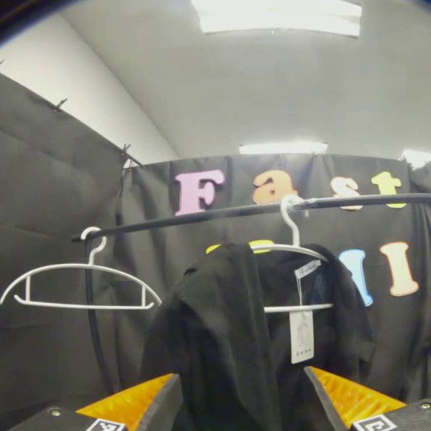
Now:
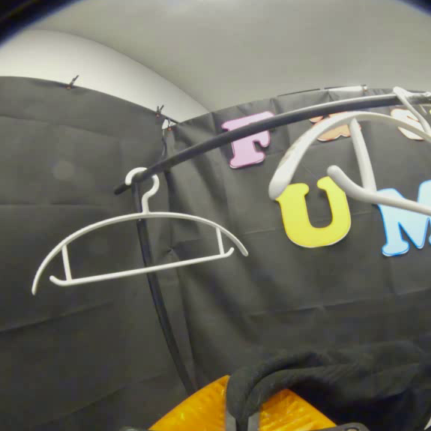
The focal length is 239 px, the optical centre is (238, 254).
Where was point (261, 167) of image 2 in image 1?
[200, 224]
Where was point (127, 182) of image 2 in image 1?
[81, 237]
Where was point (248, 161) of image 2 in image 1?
[191, 214]
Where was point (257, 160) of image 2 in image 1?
[199, 215]
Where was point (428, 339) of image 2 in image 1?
hidden
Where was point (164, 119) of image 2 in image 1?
[128, 159]
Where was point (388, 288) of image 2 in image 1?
hidden
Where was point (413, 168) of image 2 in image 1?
[337, 238]
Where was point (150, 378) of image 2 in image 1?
[80, 395]
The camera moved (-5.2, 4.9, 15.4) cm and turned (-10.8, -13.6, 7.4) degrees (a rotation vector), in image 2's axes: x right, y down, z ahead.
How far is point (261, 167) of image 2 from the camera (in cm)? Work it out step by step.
Match in image 1: (200, 224)
Lens distortion: too large to triangulate
Depth by eye: about 104.6 cm
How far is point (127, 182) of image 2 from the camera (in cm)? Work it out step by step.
Match in image 1: (81, 237)
Lens distortion: too large to triangulate
Depth by eye: about 39.1 cm
